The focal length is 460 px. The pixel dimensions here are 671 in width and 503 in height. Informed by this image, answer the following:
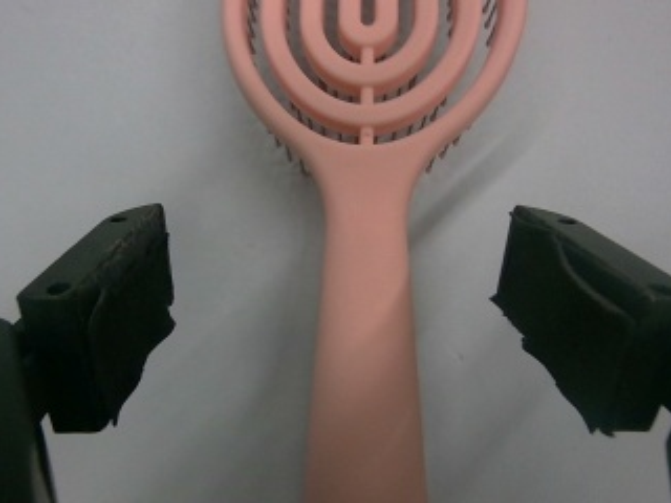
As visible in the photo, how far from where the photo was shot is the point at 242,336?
0.129m

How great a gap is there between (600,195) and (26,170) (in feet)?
0.579

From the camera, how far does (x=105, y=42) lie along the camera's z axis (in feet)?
0.475

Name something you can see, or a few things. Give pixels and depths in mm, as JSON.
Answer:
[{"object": "brush handle", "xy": [365, 346], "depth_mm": 90}]

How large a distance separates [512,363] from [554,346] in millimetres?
45

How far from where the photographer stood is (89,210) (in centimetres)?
13.4

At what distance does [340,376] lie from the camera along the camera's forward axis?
0.089m

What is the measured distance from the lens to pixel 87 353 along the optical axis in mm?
68

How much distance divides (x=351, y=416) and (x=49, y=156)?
12.2 cm

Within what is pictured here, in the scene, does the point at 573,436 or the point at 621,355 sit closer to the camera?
the point at 621,355

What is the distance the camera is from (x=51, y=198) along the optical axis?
0.134 m

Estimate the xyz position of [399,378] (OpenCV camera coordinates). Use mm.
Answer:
(12, 25, 90)

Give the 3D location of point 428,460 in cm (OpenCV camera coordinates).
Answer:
(2.5, 5.7, 12.6)

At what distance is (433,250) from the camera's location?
0.136 meters

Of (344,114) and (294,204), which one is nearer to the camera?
(344,114)

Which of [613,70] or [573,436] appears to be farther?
[613,70]

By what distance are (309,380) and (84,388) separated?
69 millimetres

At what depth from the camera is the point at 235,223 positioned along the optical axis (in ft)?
0.444
